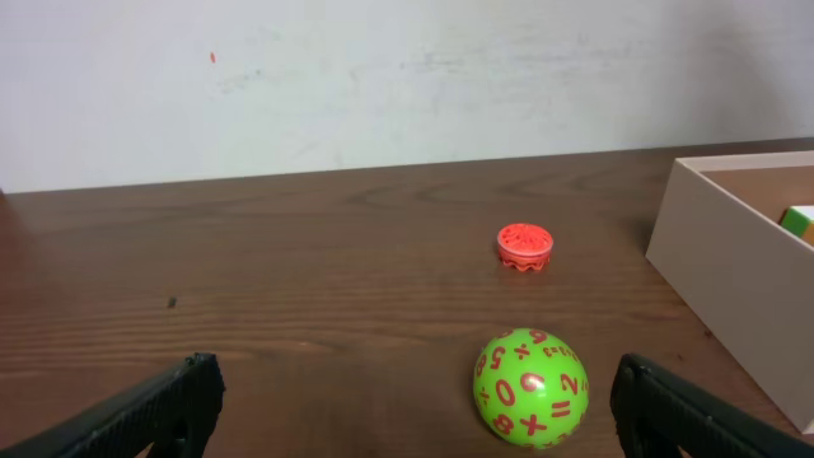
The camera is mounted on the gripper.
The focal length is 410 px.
Is the fingertip distance to the green ball at (529,370) shorter than 0.06 metres? Write 1 for yes and 0 for no.

0

How far should the hand move laterally to line up with the orange disc at (524,239), in m?

0.108 to the right

how far do the fingers have to go forward to get to the orange disc at (524,239)
Use m. Leave out the unit.

0.277

